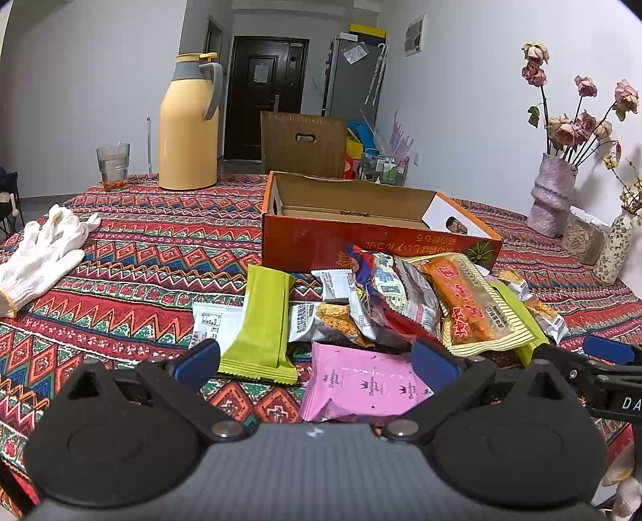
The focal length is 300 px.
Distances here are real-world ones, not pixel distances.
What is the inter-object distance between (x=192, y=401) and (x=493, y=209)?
38.61 inches

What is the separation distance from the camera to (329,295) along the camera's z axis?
1.002 ft

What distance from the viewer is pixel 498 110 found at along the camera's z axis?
1.058 metres

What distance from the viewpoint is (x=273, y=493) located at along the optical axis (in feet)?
0.131

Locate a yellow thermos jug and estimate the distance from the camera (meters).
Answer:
[188,124], 0.531 meters

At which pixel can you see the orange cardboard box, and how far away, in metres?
[377, 237], 0.339 metres

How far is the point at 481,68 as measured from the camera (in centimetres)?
111.4

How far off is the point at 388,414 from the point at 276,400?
0.258 feet

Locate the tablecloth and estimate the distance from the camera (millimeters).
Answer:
(132, 257), 339 millimeters

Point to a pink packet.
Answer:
(363, 385)

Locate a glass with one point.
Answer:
(113, 166)

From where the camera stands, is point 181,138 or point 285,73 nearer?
point 181,138

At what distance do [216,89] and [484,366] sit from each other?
0.624m

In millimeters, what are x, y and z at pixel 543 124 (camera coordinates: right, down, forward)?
(863, -546, 799)

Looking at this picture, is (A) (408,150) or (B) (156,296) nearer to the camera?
(B) (156,296)

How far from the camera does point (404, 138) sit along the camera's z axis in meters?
2.156

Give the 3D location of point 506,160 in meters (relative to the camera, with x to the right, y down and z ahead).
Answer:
(0.823, -0.465, 1.049)

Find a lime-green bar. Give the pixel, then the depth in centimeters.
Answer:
[264,321], 23.5 centimeters

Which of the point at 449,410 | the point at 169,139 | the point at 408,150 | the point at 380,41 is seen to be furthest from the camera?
the point at 380,41

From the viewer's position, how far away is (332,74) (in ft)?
8.609

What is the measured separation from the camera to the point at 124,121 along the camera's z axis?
7.174 feet

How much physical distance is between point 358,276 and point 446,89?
1.822 meters

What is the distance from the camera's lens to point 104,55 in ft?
5.806
